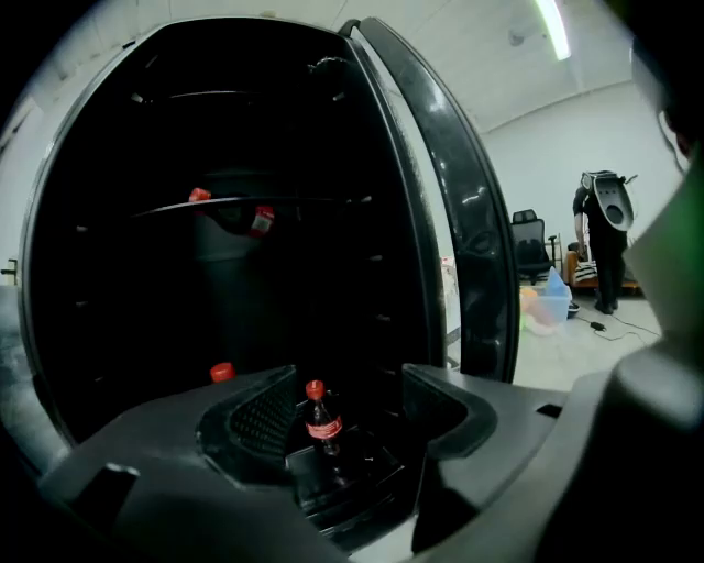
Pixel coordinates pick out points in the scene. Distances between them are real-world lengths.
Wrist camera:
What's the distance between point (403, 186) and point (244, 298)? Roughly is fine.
37 cm
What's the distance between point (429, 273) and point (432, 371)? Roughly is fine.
9 cm
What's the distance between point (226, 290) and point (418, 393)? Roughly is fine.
39 cm
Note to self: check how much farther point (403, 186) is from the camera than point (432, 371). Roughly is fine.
7 cm
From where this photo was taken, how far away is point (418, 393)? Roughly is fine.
7 cm
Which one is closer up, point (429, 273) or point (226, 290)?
Point (429, 273)
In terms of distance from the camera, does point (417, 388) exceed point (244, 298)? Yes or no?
No
